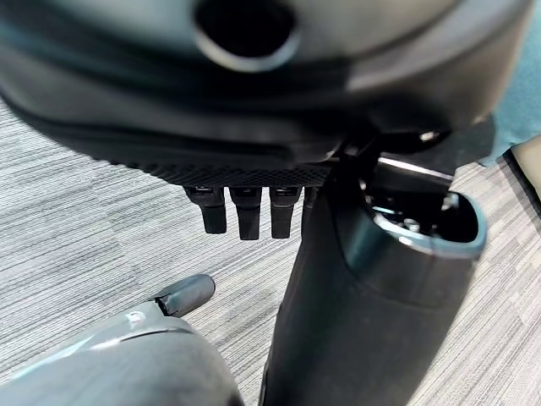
Not the pixel distance, the real one: how far is the surface at (x=88, y=319) from the surface at (x=317, y=36)? Reply in plain English.
About 636 mm apart.
Depth reading at the surface at (x=106, y=267)? Reply in plain English.
Around 523 mm.
Of the surface at (x=314, y=97) and the surface at (x=508, y=304), is the latter farther from the camera? Write 1 for yes and 0 for no.
1
Looking at this photo, what's the depth of the surface at (x=64, y=176)? Reply in plain English.
537 mm, roughly.
Give me the depth of the surface at (x=88, y=319). Reply in plain English.
495 mm.
Estimate the distance that separates the surface at (x=314, y=97) and the surface at (x=508, y=304). Reply in plain English.
1232 mm or so.
I want to know how far the surface at (x=106, y=267) is from the surface at (x=64, y=176). Reply in plain English.
It comes to 213 mm.
